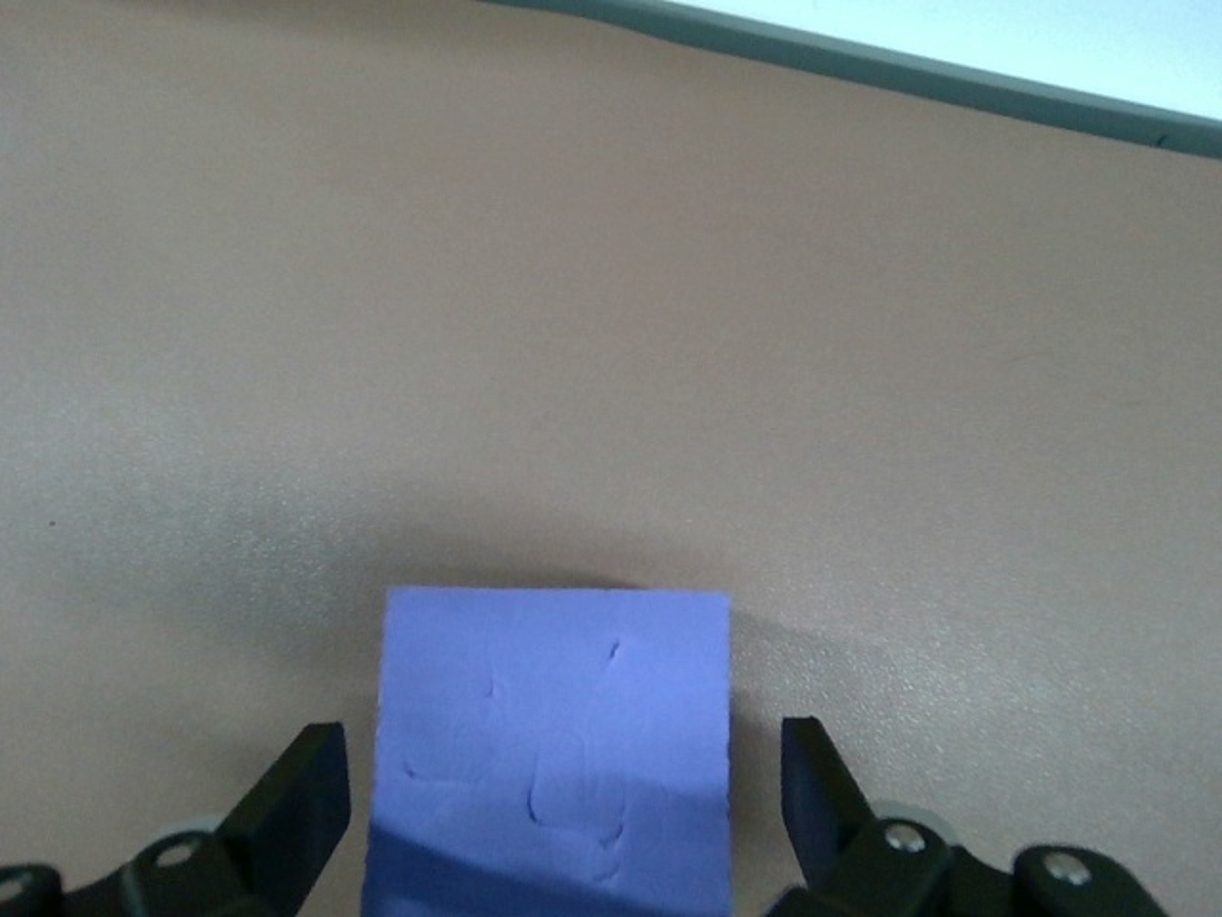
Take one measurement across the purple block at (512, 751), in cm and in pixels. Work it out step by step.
Physical size ≈ 6.1 cm
Edge pixels: (375, 751), (728, 751)
Apparent size = 728 − 375 = 353 px
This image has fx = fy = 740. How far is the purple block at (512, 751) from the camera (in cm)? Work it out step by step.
Distance from the camera = focal length × physical size ÷ apparent size = 740 × 6.1 ÷ 353 = 12.8 cm
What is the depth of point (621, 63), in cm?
22.5
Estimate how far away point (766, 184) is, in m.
0.213
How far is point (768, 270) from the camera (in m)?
0.207
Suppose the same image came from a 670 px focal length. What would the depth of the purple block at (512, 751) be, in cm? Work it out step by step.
Distance from the camera = focal length × physical size ÷ apparent size = 670 × 6.1 ÷ 353 = 11.6 cm
